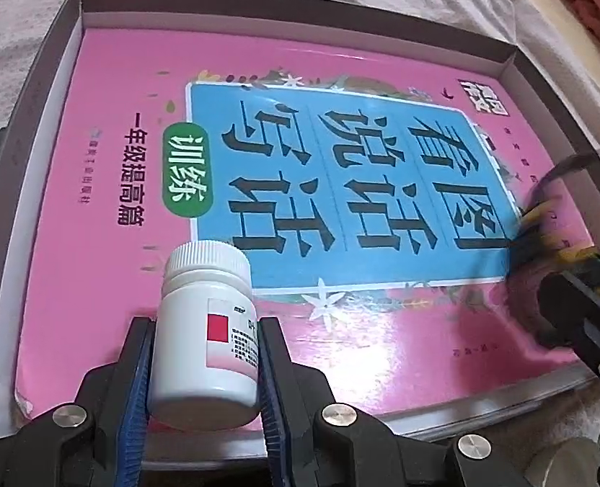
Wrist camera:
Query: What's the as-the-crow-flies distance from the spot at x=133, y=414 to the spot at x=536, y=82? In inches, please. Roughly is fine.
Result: 12 inches
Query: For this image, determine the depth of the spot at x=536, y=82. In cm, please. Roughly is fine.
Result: I'd estimate 27 centimeters.
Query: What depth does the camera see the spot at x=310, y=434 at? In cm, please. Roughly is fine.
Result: The depth is 8 centimeters.
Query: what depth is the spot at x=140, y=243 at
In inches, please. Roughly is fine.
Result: Estimated at 6 inches.
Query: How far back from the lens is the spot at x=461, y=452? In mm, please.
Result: Roughly 73 millimeters from the viewpoint.
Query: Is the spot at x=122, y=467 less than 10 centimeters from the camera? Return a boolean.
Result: true
